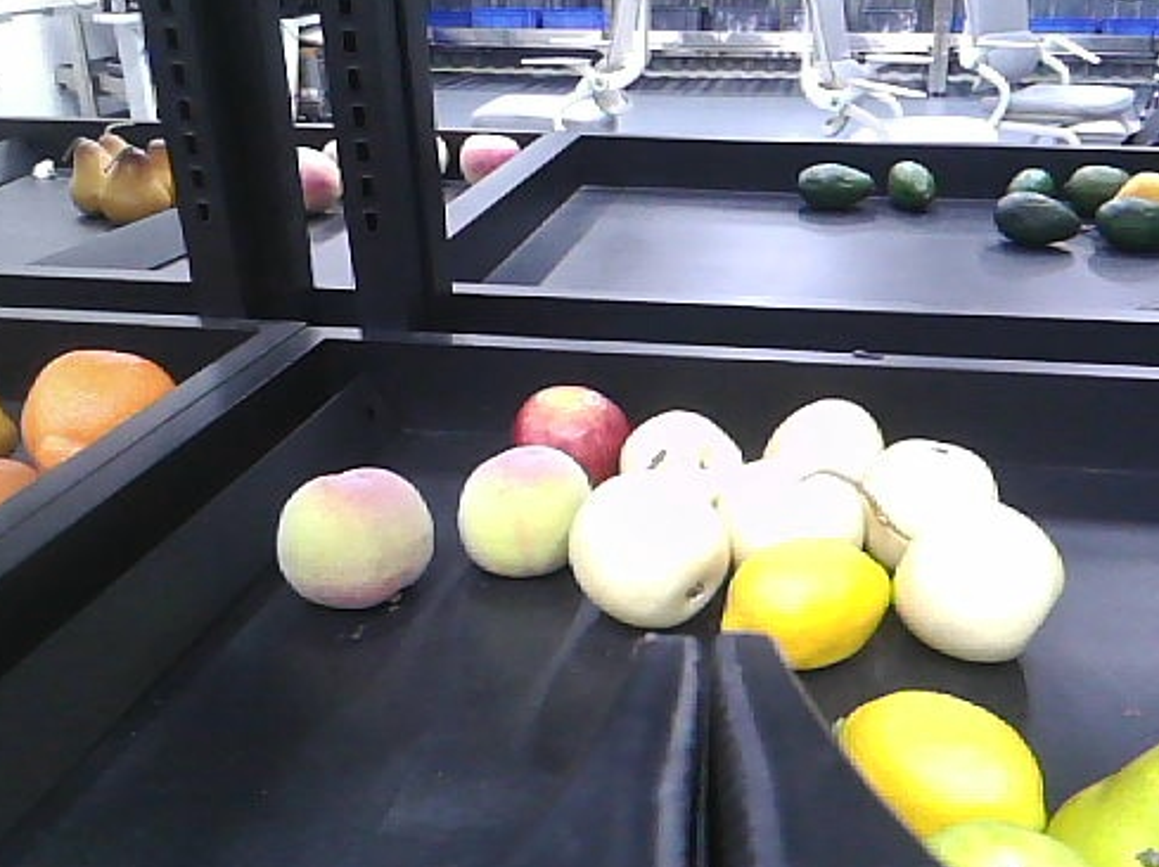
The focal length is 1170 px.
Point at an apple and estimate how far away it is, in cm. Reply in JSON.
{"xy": [522, 496], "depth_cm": 65.9}
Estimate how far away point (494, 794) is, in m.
0.52
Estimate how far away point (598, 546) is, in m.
0.61
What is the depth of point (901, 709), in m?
0.48
